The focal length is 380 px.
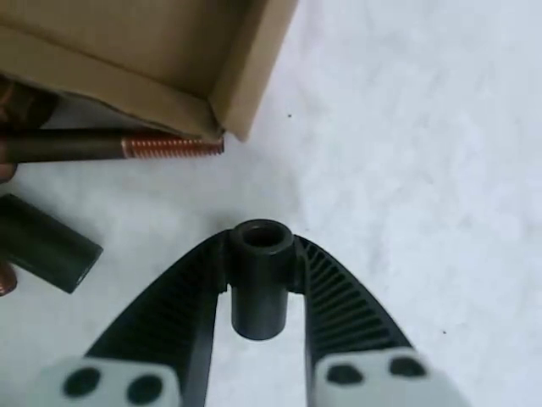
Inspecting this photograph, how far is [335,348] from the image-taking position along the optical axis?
0.284 feet

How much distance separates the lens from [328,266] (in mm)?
115

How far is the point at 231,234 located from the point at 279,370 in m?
0.074

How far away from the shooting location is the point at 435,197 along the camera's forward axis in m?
0.140

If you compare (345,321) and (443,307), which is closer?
(345,321)

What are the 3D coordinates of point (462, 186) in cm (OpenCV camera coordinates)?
(6.8, -0.6, 13.9)

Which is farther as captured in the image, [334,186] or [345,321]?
[334,186]

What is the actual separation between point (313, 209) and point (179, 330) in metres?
0.067

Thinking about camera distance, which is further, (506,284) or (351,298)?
(506,284)

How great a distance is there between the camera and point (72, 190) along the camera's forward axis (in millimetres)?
133

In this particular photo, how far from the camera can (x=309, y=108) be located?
0.128m

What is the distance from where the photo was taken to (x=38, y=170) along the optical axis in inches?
5.12

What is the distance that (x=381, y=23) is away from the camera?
0.120 meters

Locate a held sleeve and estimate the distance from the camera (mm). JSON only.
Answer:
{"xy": [259, 292], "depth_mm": 120}

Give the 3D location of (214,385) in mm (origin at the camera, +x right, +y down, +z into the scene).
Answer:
(-25, 75, 158)

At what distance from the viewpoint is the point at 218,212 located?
13.8 cm

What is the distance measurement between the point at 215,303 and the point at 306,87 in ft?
0.242

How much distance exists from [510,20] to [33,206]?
16.7 cm
